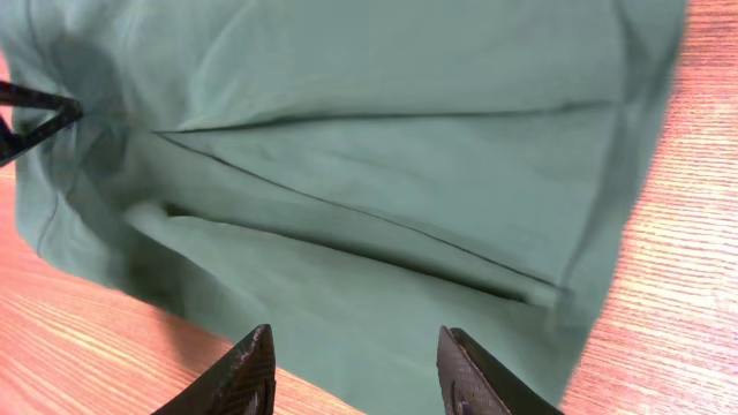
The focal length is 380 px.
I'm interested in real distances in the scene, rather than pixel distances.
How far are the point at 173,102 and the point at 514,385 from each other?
0.313 meters

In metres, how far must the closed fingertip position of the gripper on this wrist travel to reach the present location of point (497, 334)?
0.135

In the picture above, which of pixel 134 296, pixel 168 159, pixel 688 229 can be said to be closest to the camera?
pixel 688 229

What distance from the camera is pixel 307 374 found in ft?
0.847

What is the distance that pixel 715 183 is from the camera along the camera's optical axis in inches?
6.49

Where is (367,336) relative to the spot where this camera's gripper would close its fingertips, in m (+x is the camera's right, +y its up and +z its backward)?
(0.001, -0.048, -0.143)

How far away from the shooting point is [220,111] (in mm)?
275

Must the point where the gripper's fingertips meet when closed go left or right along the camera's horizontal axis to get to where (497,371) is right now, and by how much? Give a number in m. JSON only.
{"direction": "right", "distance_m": 0.024}

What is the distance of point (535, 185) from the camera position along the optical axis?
194 mm

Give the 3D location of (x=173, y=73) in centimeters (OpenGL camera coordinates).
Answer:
(-15.1, 10.5, -29.2)

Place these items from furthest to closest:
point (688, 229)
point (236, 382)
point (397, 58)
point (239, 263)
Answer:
point (239, 263), point (397, 58), point (688, 229), point (236, 382)

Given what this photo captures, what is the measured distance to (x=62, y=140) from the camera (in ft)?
1.146

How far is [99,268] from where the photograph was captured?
1.112 feet

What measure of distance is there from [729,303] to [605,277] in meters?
0.048

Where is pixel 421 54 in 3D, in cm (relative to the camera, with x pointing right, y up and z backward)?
(3.2, 8.7, -21.4)

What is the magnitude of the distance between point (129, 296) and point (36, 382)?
0.195 m

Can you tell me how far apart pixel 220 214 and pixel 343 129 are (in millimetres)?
120

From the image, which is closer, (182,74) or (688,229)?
(688,229)

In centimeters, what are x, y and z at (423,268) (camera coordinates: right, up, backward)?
(3.4, -3.6, -22.1)

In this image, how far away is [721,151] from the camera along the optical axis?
164 mm

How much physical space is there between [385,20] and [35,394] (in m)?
0.521

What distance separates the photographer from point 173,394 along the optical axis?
1.035 feet

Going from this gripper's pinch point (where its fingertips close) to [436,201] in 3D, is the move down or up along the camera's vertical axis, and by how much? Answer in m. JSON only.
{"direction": "up", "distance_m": 0.038}

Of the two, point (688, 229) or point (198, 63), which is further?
point (198, 63)

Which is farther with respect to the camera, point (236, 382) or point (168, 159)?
point (168, 159)

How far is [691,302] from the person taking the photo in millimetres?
171

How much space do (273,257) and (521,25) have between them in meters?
0.206
